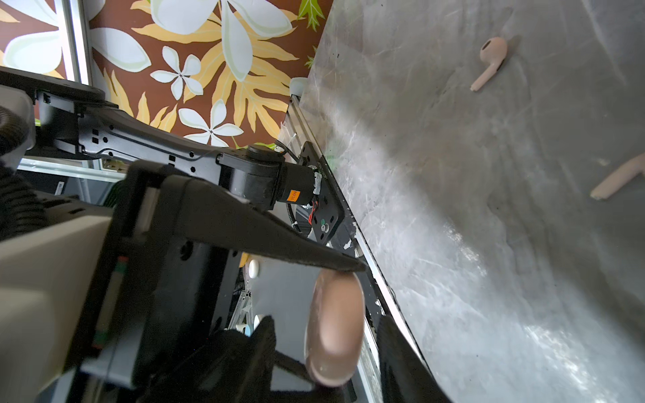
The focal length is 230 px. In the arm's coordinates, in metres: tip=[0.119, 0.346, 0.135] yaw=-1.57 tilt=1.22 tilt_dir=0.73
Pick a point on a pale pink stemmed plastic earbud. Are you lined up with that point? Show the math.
Pale pink stemmed plastic earbud: pixel (493, 51)
Spot straight below the gripper: (322, 329)
Offset right in the image: about 0.044 m
Offset up in the image: about 0.162 m
Image right, in the arm's axes = (cos(yaw), sin(yaw)) = (cos(-1.57), sin(-1.57)) = (0.001, -1.000)
Image up, in the arm's axes = (-sin(yaw), cos(yaw)) = (1.000, 0.001)
Move = offset right * image right + offset up * image up = 0.044 * (0.001, -1.000) + 0.162 * (1.000, 0.001) = (0.162, -0.044) m
Goal = tip + move = (0.119, 0.346) + (0.162, -0.044) = (0.281, 0.302) m
Length of the move = sqrt(0.162^2 + (-0.044)^2) = 0.168 m
Lined up (within 0.02 m)? 0.168 >= 0.02, so no
